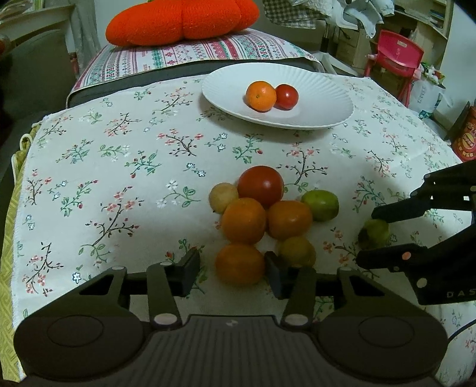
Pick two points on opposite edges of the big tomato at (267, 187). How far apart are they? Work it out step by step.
Real span ≈ 3.8 cm
Edge pixels: (240, 175), (282, 194)
Apparent span = √((282 - 240)² + (194 - 175)²) = 46 px
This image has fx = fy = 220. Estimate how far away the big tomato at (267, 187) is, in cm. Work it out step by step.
Depth = focal length × real span / apparent span = 220 × 3.8 / 46 = 18.2 cm
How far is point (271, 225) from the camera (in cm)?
16.8
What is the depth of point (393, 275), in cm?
15.1
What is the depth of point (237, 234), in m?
0.157
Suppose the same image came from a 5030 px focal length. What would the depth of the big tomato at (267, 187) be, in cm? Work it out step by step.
Depth = focal length × real span / apparent span = 5030 × 3.8 / 46 = 415.5 cm
